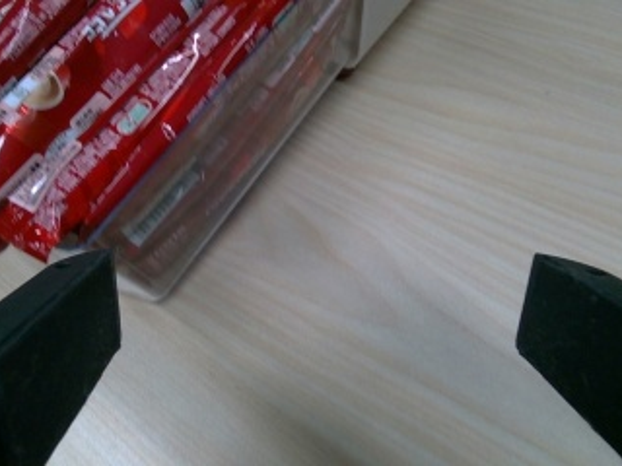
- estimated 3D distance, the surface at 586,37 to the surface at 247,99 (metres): 0.208
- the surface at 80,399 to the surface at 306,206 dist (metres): 0.132
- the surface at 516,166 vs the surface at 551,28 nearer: surface at 516,166
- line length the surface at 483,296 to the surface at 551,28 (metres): 0.176
